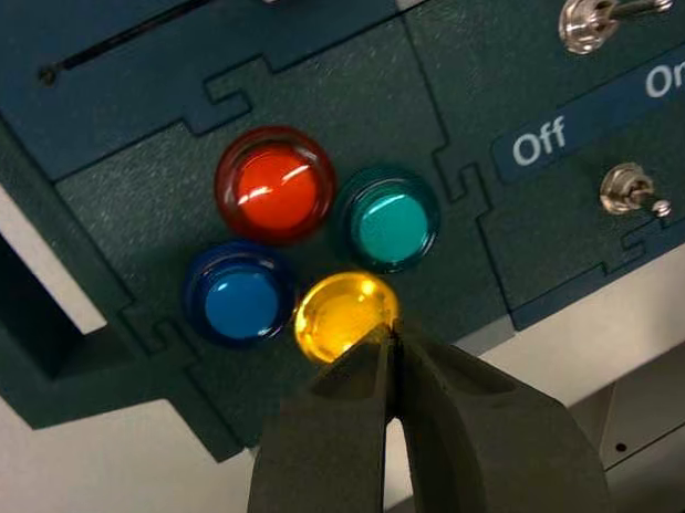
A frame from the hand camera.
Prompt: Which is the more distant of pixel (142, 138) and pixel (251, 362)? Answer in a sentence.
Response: Of pixel (142, 138) and pixel (251, 362), the more distant from the viewpoint is pixel (251, 362).

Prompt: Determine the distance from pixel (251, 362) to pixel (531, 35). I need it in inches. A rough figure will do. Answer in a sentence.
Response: Pixel (251, 362) and pixel (531, 35) are 5 inches apart.

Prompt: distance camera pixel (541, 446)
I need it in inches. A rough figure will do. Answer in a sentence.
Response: The distance between the lens and pixel (541, 446) is 3 inches.

